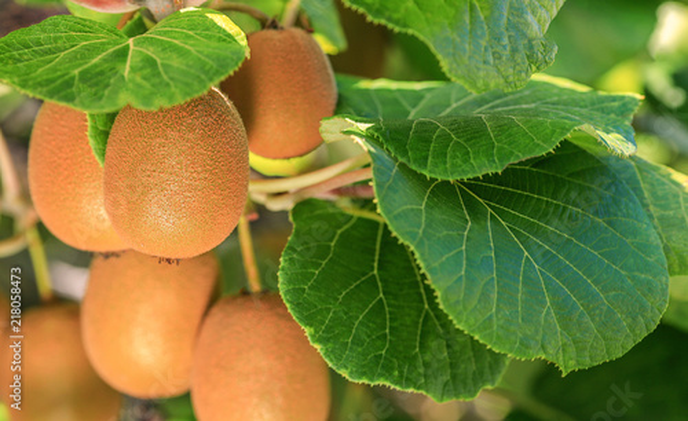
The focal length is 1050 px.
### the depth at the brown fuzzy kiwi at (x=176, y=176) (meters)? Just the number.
0.341

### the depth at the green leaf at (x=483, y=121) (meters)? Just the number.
0.381

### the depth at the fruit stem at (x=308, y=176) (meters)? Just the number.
0.418

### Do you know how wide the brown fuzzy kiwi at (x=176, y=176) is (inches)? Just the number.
1.9

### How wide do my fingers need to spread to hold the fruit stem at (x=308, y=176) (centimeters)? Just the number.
0.5

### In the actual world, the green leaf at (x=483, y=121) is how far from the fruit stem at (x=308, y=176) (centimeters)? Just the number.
7.7

